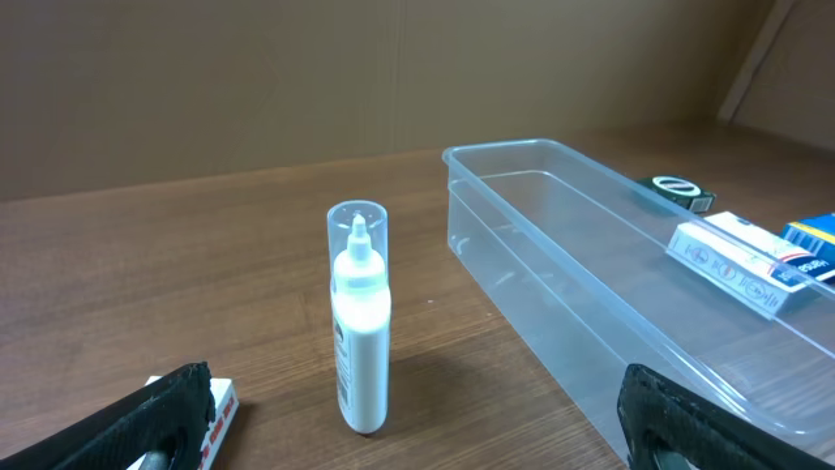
**Question:** If you stood where the camera is, facing the same way, which way, right or left, would you turn your head to look straight at the container @ [583, 221]?
**Answer:** right

**Question:** If the container @ [583, 221] were pushed a little toward the right edge of the frame, would it get farther from the centre?
**Answer:** yes

